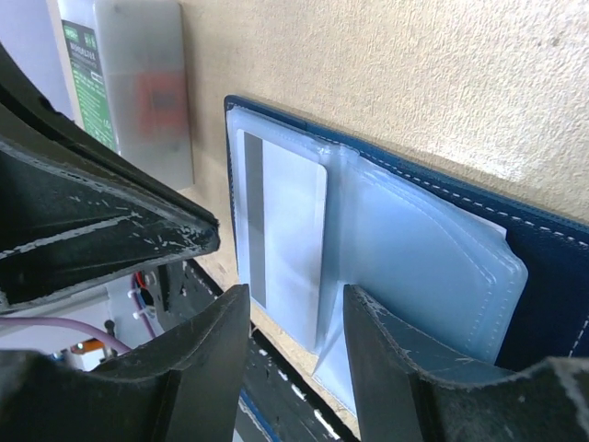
Is it the spot at pixel [475, 276] or the spot at pixel [357, 229] that's closer to the camera?
spot at pixel [475, 276]
Is the spot at pixel [571, 187] in excess of 200 mm from the lens?
no
Work out how far the spot at pixel [399, 337] is from the camera's viewpoint. (in mm) No need to be exact. Leave out the unit.
91
What's the length of the vector from the spot at pixel [399, 337] to the spot at pixel [242, 333] in mm? No need to be exact. Leave out the unit.
49
Give an estimate of the distance between the spot at pixel [475, 276] and the spot at pixel [357, 229]. (in mm) No need to be exact. Leave out the unit.
43
which is nearer, the spot at pixel [242, 333] or the spot at pixel [500, 215]
spot at pixel [500, 215]
